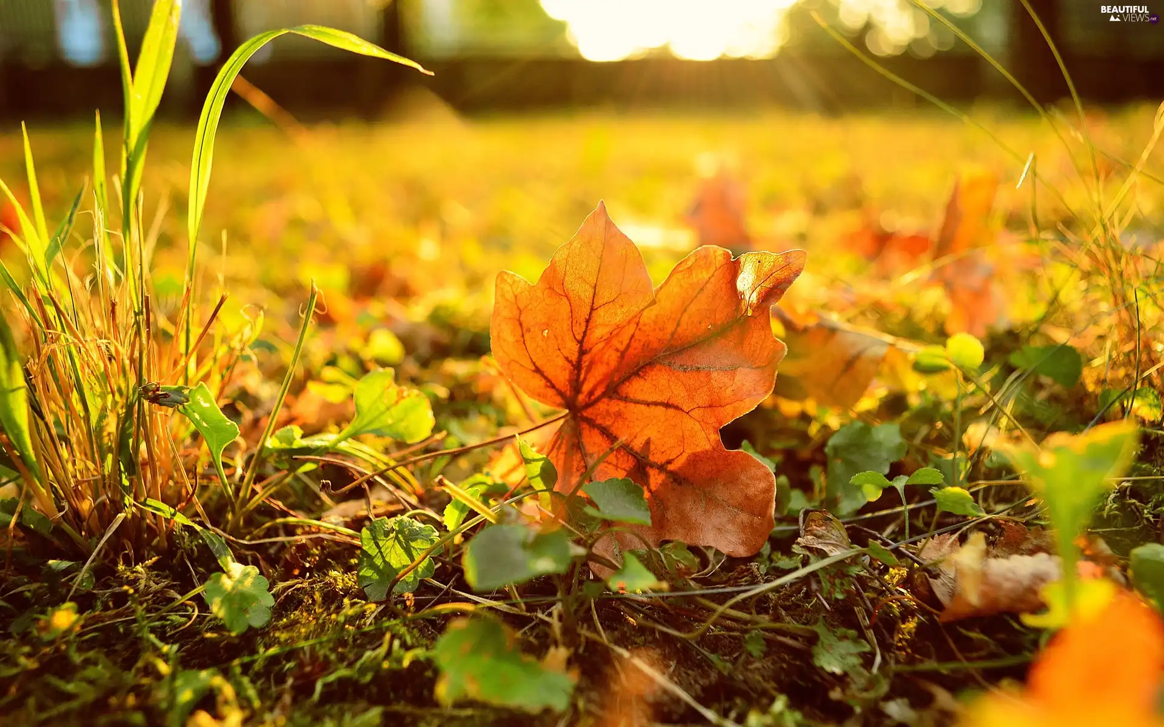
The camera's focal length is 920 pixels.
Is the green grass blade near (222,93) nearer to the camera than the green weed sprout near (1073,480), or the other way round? green weed sprout
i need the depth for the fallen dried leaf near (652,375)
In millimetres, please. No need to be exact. 235
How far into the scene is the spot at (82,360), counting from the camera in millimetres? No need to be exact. 241
